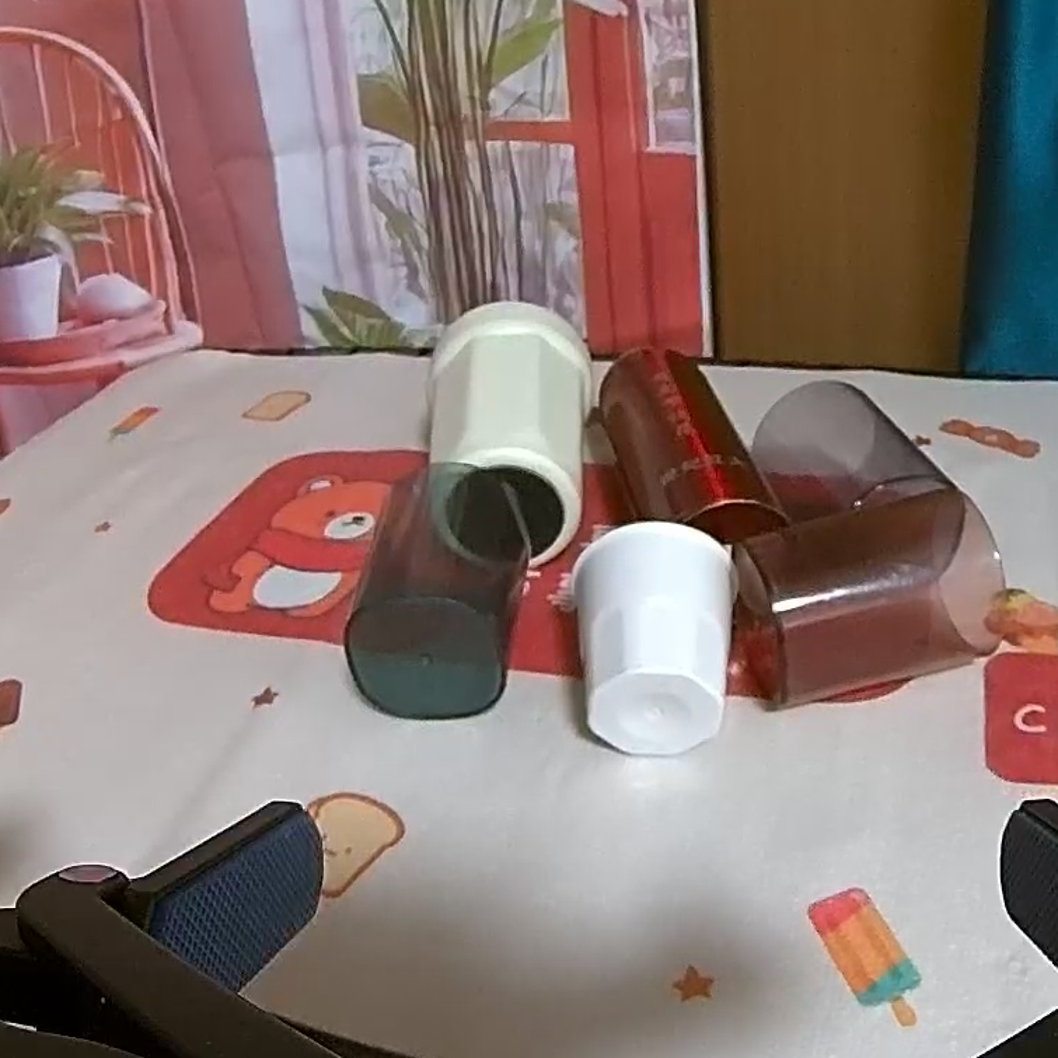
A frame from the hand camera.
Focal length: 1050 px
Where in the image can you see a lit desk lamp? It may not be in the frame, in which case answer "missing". missing
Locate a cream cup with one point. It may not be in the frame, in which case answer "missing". [509, 439]
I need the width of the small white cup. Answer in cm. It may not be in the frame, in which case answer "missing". 5.4 cm
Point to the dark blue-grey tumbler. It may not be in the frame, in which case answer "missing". [439, 614]
